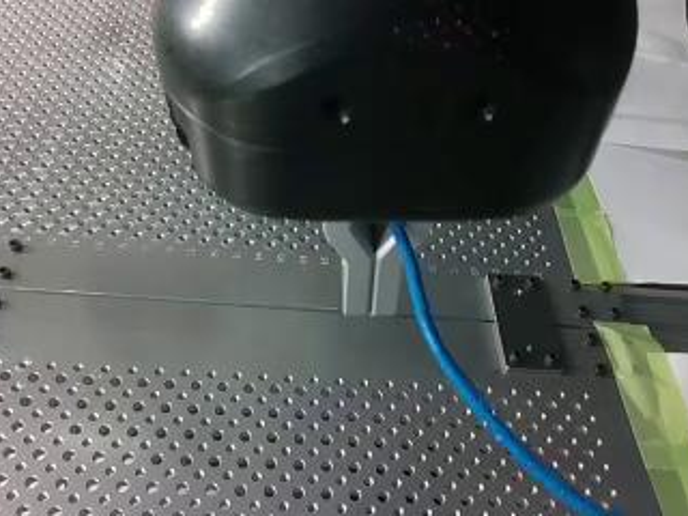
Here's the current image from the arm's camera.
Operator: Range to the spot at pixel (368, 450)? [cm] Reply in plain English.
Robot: Its depth is about 47.6 centimeters.
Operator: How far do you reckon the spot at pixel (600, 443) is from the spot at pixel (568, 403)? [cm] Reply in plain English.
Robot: Around 3.8 centimeters.
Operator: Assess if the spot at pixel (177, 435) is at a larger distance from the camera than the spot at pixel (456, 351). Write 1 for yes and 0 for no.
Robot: 0
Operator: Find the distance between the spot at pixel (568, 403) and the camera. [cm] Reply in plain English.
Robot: About 52.7 centimeters.
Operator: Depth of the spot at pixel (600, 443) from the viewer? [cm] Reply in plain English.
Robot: 50.5 centimeters or so.
